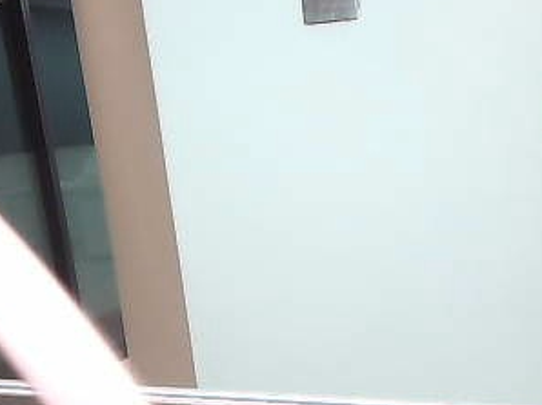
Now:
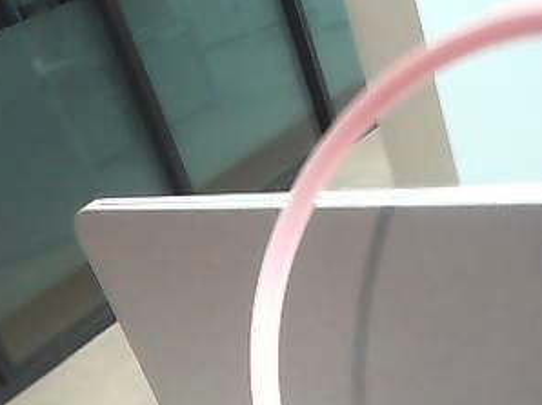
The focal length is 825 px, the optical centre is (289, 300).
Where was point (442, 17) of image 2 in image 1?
[201, 258]
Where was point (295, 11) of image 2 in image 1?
[61, 237]
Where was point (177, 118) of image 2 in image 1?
out of view
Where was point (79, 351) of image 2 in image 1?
out of view
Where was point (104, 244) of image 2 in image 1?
out of view
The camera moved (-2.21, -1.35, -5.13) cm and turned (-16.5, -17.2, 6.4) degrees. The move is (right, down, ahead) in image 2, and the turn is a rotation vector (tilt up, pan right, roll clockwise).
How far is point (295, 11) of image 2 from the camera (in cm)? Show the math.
In image 1: (61, 237)
Lens distortion: small
Corrected for the turn = (61, 237) rotated by (16.5, 17.2, -6.4) degrees = (290, 5)
Parallax in y = 5 − 11 = -6 px, too small to triangulate
Depth ≈ 394.5 cm
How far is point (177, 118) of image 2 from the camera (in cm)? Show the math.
In image 1: out of view, so can't triangulate
Depth ≈ 353.0 cm
